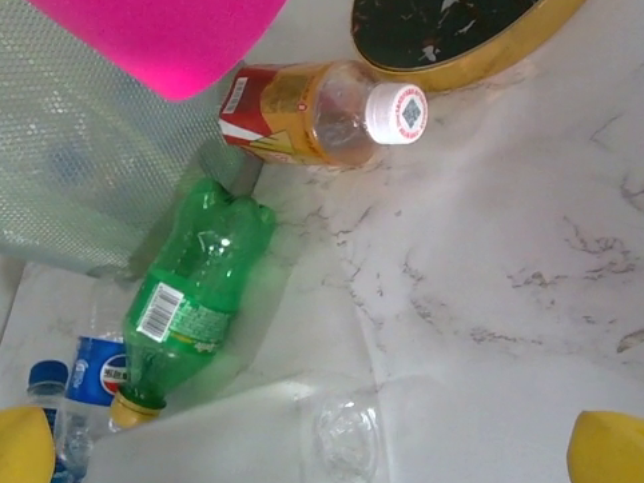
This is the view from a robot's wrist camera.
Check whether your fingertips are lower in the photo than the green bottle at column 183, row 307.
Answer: yes
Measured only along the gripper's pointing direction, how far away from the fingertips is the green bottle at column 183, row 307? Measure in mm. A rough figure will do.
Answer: 189 millimeters
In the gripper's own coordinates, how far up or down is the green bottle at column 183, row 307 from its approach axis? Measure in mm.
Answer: 93 millimeters down
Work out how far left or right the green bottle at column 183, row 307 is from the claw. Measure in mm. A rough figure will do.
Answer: 74 millimeters left
